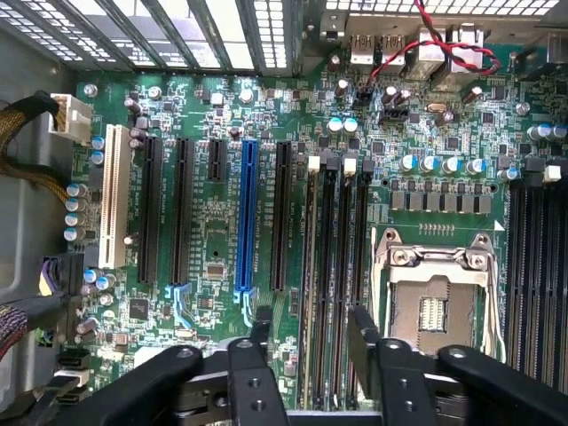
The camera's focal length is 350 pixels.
ok so the spot at pixel (137, 29) and the spot at pixel (43, 365), which one is further away from the camera in this shot The farther one is the spot at pixel (43, 365).
distance camera the spot at pixel (369, 129) That's 21.5 centimetres.
Measure how far the spot at pixel (107, 86) and the spot at pixel (224, 181) are from each other. Just about 9.7 centimetres.
